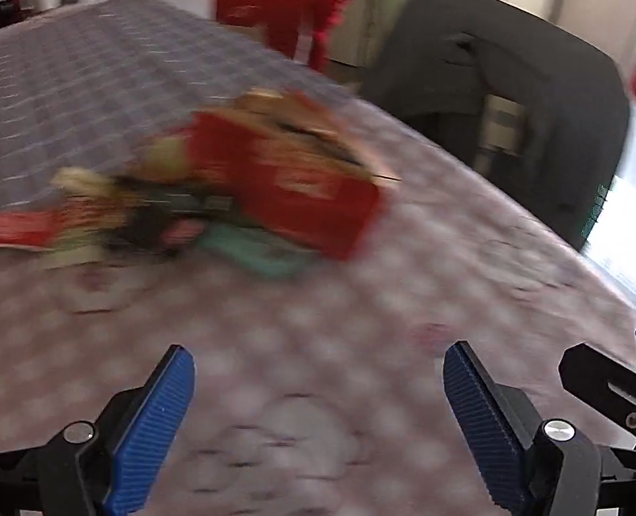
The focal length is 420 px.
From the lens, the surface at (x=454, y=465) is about seventeen centimetres away.
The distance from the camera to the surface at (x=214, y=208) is twenty-three centimetres.
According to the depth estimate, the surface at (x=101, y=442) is seven centimetres from the camera.
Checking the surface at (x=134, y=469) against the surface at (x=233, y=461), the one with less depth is the surface at (x=134, y=469).
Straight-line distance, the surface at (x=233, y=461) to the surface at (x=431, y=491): nine centimetres.
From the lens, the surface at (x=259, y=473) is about sixteen centimetres away.
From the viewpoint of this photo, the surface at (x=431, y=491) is sixteen centimetres away.
